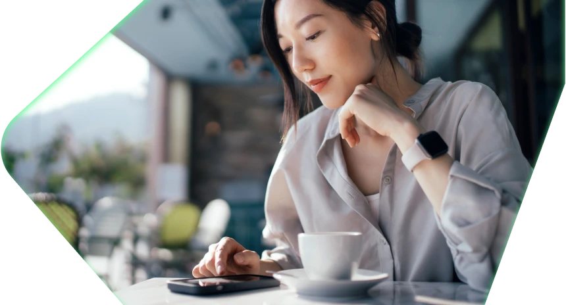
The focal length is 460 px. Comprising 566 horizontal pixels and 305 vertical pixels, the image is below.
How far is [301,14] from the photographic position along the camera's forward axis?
27.9 inches

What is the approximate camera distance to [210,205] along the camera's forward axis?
414 cm

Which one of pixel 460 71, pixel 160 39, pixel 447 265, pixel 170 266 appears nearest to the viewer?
pixel 447 265

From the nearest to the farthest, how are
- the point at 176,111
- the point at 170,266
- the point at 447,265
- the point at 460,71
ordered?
1. the point at 447,265
2. the point at 460,71
3. the point at 170,266
4. the point at 176,111

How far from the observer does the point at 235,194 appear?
21.5 ft

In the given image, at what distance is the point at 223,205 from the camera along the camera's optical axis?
12.9 feet

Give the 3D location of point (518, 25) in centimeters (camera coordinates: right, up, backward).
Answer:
(35, 19, -68)

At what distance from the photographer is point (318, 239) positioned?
45cm

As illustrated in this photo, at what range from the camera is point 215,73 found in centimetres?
647

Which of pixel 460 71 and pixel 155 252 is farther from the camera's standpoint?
pixel 155 252

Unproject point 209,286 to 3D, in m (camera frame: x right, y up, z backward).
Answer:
(-0.08, -0.14, -0.49)

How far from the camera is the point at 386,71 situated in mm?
783

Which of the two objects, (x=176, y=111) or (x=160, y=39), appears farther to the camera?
(x=176, y=111)

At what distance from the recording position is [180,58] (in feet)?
19.4

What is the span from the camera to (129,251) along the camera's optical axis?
9.50 feet

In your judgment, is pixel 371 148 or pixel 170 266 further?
pixel 170 266

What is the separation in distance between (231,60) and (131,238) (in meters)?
3.30

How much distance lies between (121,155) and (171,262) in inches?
138

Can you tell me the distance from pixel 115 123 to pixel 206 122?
1276 mm

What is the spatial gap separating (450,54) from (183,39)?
14.3 ft

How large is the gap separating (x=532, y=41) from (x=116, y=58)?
2.31 feet

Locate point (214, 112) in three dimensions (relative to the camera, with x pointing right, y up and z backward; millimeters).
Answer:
(-1010, 595, -6703)

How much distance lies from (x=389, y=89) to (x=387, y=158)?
0.46 ft
